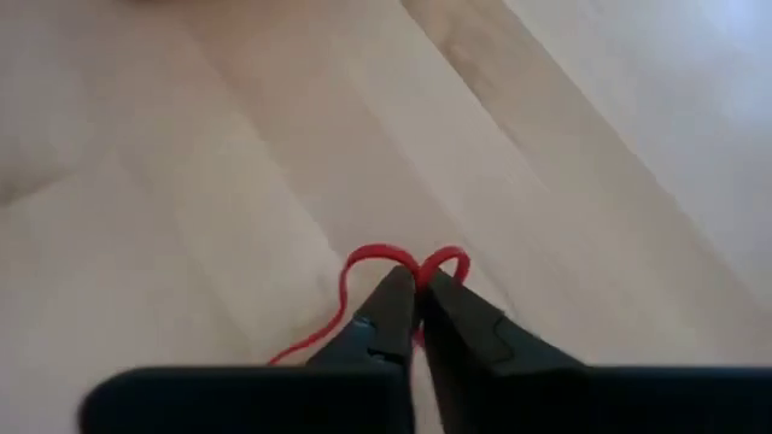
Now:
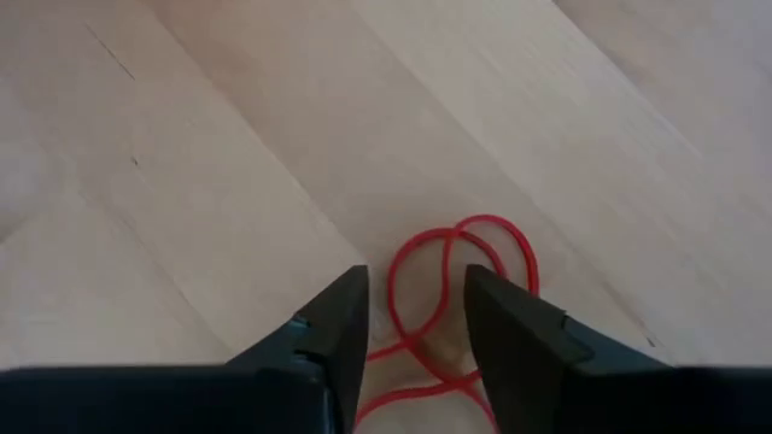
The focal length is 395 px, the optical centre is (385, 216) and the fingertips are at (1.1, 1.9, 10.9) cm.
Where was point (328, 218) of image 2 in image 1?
[310, 216]
